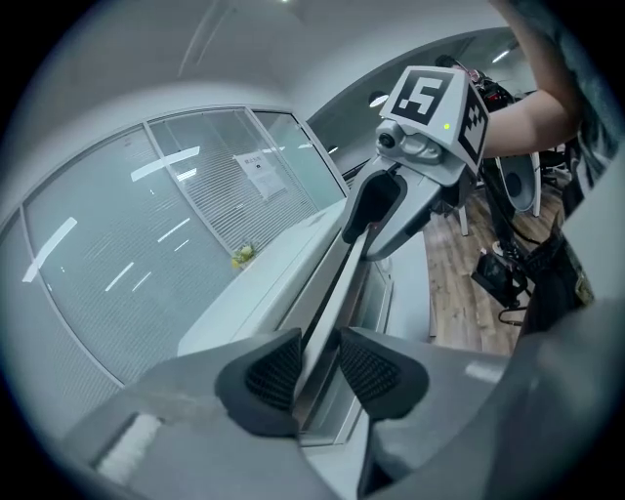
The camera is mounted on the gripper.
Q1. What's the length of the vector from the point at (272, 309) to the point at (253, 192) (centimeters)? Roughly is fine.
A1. 123cm.

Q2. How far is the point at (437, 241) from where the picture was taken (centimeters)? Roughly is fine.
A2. 128cm.

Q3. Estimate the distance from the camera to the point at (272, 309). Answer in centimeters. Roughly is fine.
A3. 13cm.

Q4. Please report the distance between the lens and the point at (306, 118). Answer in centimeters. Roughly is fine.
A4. 184cm.

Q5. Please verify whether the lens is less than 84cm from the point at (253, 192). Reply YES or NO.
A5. NO.

